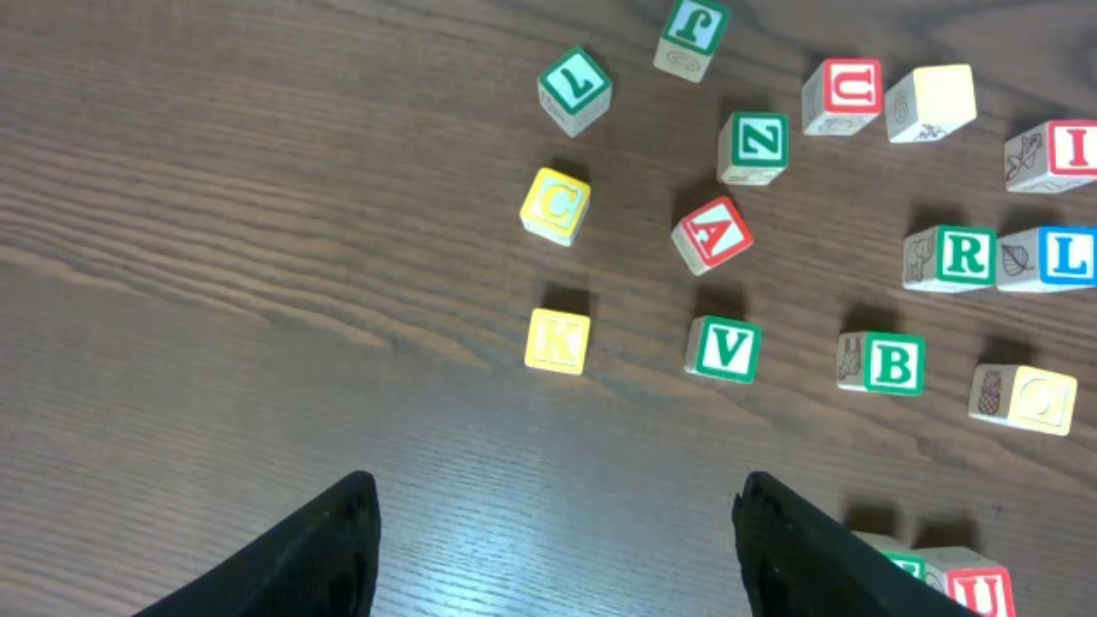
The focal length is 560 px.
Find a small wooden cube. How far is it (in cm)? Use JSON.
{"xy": [931, 96], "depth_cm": 29.0}
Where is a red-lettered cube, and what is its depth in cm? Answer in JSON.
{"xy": [710, 237], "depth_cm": 28.8}
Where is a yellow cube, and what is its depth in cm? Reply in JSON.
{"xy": [554, 345], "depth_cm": 28.7}
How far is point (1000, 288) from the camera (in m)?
0.308
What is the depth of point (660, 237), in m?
0.320
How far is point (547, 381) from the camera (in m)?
0.315
